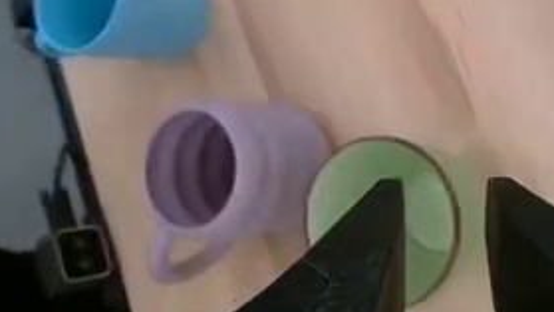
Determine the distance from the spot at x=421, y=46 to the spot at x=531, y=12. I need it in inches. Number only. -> 3.0
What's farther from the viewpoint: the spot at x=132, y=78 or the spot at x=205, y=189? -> spot at x=132, y=78
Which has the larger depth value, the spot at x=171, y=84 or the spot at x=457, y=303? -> spot at x=171, y=84
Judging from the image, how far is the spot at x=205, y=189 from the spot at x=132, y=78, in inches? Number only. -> 6.8
